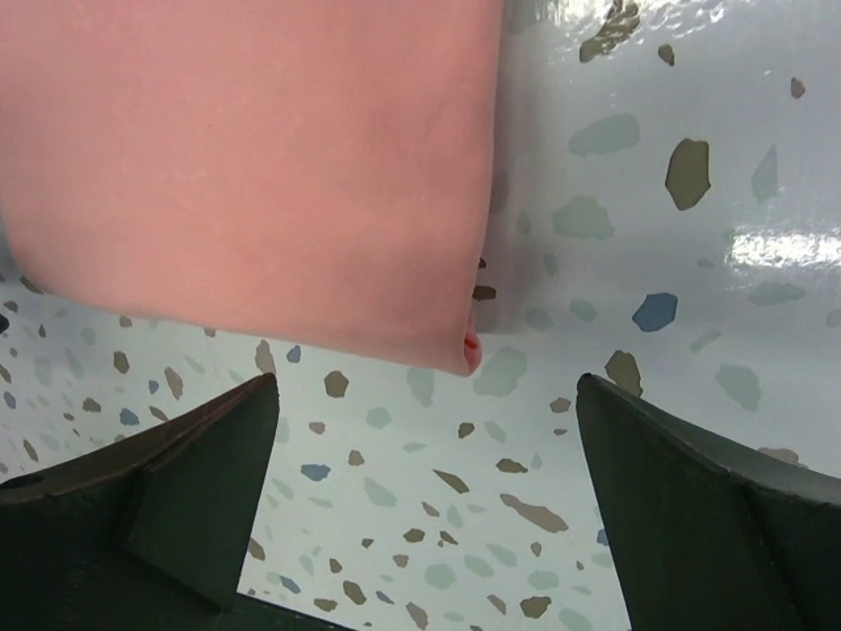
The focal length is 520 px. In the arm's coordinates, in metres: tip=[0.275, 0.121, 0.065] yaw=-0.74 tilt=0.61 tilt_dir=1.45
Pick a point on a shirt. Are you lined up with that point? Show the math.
Shirt: at (250, 159)
Spot straight below the gripper: (455, 350)
Offset right in the image ≈ -0.078 m
Offset up in the image ≈ 0.057 m
Image right, in the arm's axes = (cos(yaw), sin(yaw)) = (cos(-0.74), sin(-0.74)) = (0.738, -0.674)
Image up, in the arm's axes = (-sin(yaw), cos(yaw)) = (0.674, 0.738)
Move = offset right · image right + offset up · image up = -0.078 · (0.738, -0.674) + 0.057 · (0.674, 0.738) = (-0.019, 0.095) m
Goal = tip + move = (0.275, 0.121) + (-0.019, 0.095) = (0.256, 0.216) m
Distance to move = √((-0.019)² + 0.095²) = 0.097 m
Lined up (within 0.02 m)? 0.097 ≥ 0.02, so no
